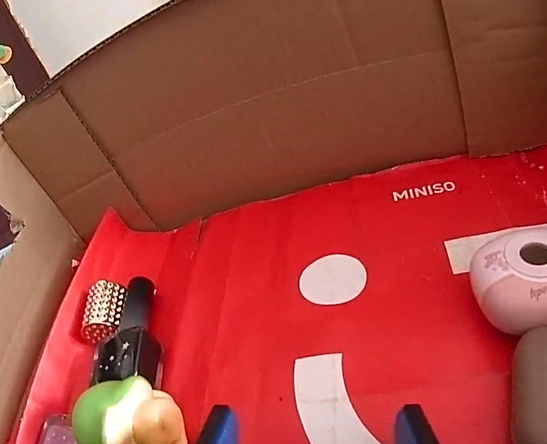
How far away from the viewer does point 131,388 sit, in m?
0.135 metres or so.

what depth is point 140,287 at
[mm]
It's about 217 millimetres away.

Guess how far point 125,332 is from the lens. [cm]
Depth: 18.4 centimetres.

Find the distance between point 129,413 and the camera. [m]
Approximately 0.127 metres.

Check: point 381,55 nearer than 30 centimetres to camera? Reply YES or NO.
YES

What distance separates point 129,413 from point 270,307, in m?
That's roughly 0.082 metres.

